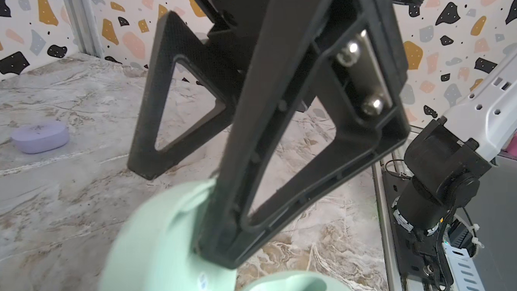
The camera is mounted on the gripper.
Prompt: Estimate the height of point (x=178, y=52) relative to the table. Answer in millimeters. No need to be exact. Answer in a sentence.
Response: Its height is 233 mm.

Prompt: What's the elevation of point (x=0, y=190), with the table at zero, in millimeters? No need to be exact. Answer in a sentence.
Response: It's 0 mm up.

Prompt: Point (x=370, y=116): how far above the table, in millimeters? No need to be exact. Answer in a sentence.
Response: Its height is 248 mm.

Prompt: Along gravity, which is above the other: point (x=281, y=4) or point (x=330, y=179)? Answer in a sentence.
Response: Point (x=281, y=4) is higher.

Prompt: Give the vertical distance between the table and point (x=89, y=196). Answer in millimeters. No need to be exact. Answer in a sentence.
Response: It's 0 mm up.

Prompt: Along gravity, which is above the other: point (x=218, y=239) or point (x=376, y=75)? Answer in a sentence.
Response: It's point (x=376, y=75).

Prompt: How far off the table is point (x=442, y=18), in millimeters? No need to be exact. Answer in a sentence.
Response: Its height is 228 mm.

